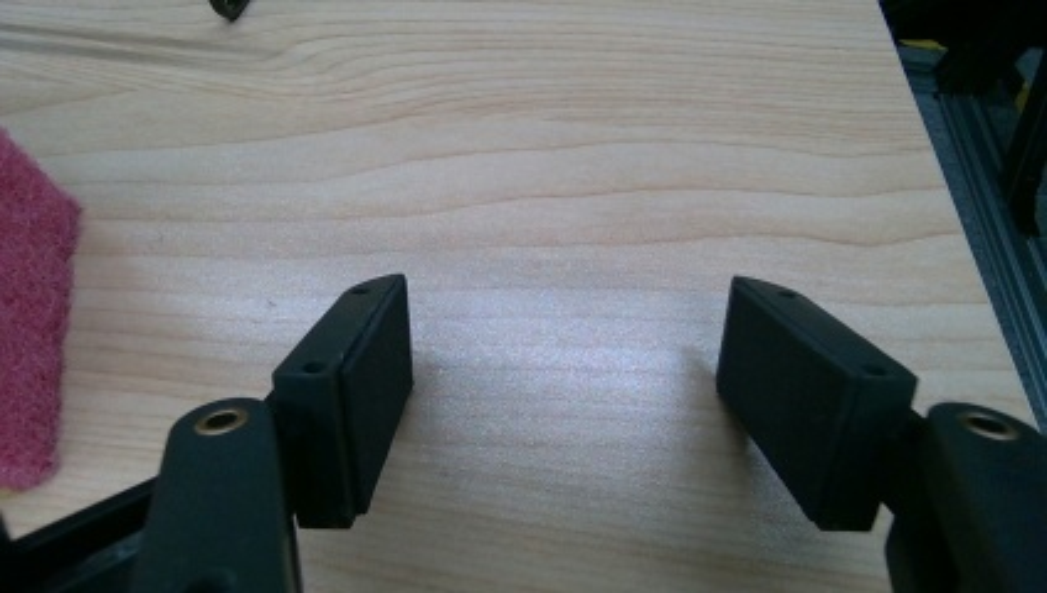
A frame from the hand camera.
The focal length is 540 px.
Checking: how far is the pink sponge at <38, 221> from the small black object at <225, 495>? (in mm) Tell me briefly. roughly 92 mm
